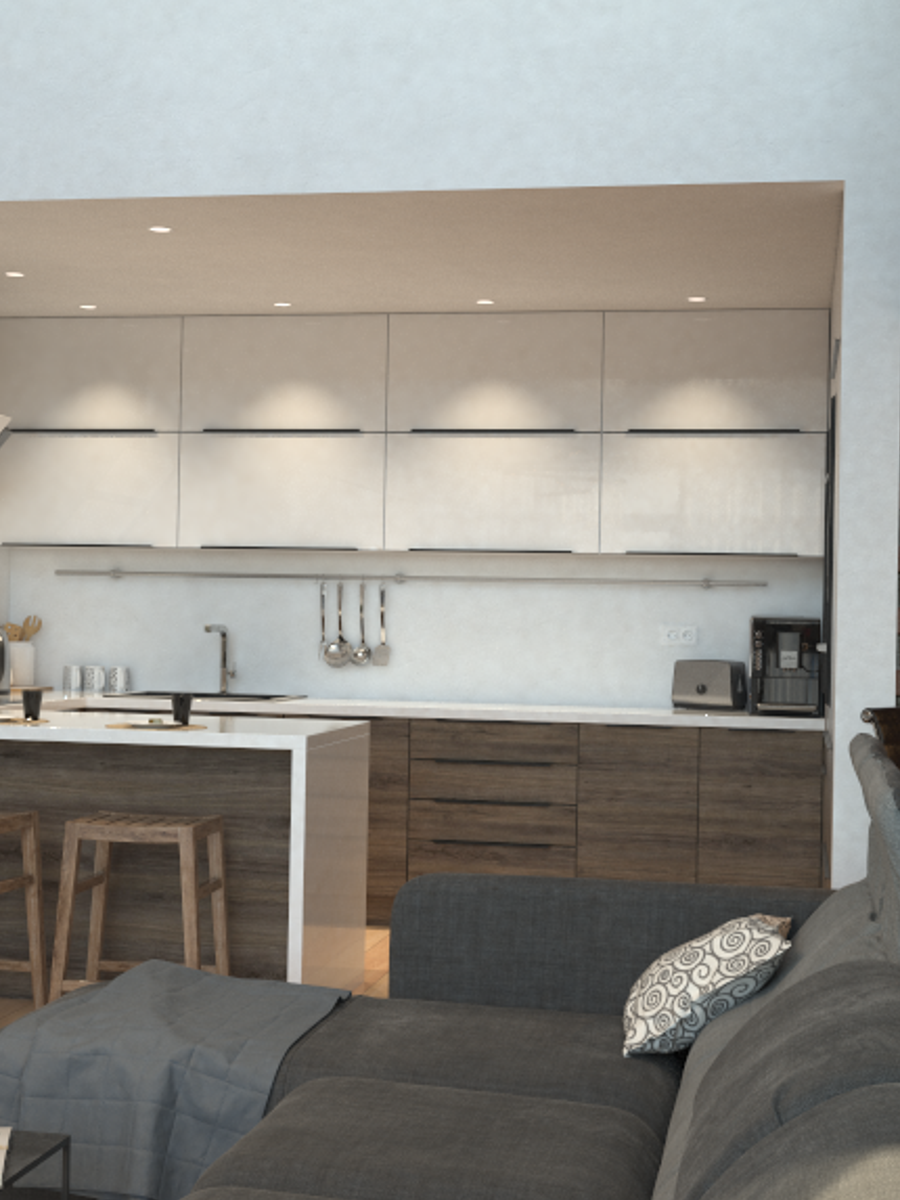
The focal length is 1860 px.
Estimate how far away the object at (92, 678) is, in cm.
787.9
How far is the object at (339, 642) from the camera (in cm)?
769.8
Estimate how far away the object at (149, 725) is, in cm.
555.5
